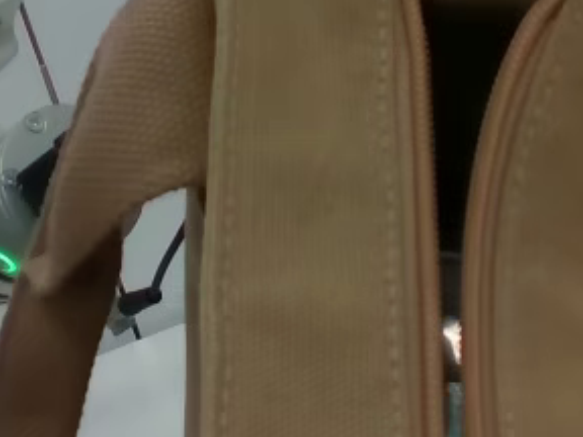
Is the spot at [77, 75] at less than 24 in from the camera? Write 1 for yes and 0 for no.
0
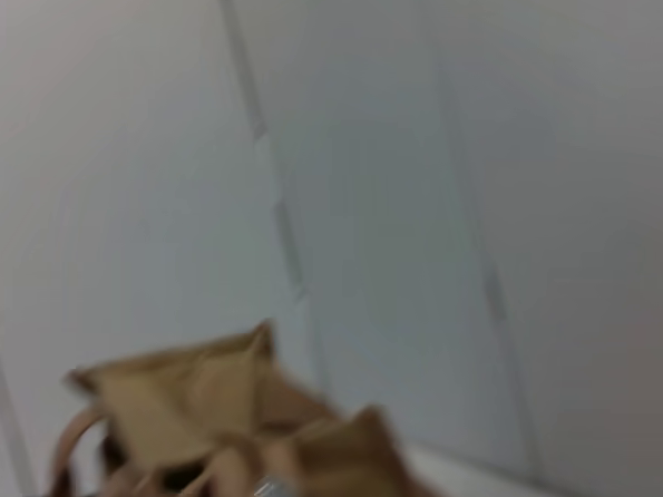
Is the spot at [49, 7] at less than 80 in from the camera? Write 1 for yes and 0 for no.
1
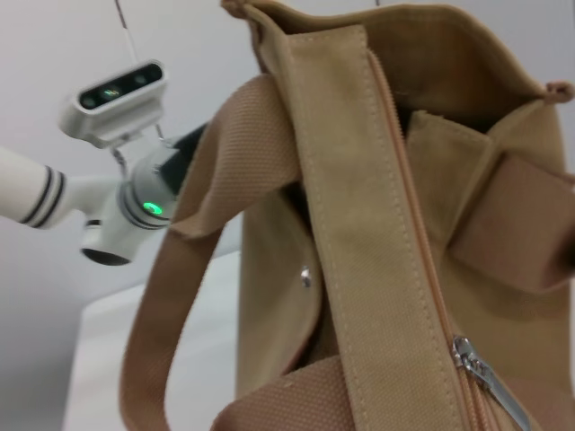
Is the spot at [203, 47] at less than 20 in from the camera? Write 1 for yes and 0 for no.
0
